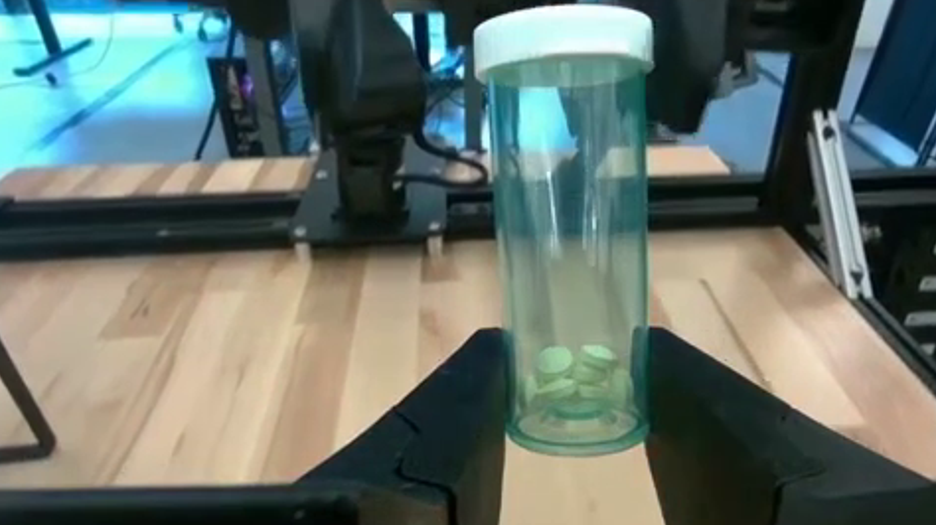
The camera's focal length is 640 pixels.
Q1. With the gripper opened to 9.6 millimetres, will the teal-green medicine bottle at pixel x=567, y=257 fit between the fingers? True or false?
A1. false

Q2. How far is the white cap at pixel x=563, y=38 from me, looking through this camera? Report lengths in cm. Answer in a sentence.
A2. The range from the camera to the white cap at pixel x=563, y=38 is 8.7 centimetres.

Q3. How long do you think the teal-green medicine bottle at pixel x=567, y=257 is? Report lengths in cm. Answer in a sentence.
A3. The real-world length of the teal-green medicine bottle at pixel x=567, y=257 comes to approximately 6.4 centimetres.

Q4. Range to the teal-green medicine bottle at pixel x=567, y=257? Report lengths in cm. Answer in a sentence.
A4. From where the picture was taken, the teal-green medicine bottle at pixel x=567, y=257 is about 9.4 centimetres away.

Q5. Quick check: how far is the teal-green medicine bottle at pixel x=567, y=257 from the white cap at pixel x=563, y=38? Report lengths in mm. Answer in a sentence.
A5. Between the teal-green medicine bottle at pixel x=567, y=257 and the white cap at pixel x=563, y=38, the distance is 31 millimetres.

